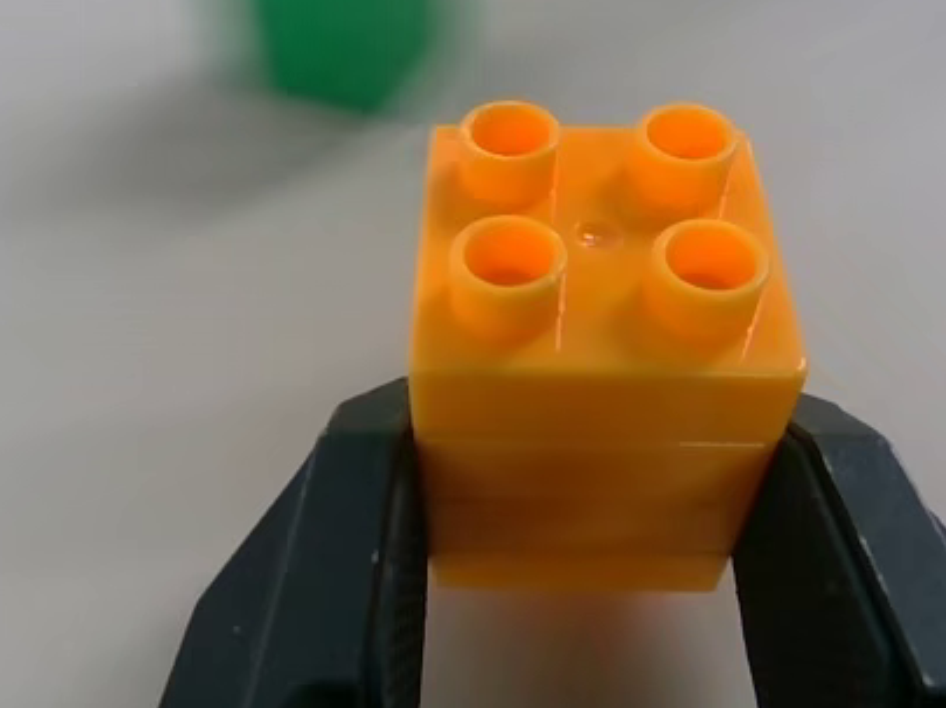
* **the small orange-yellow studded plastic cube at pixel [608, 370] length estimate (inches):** 2
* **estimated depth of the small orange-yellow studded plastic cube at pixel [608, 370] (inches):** 3
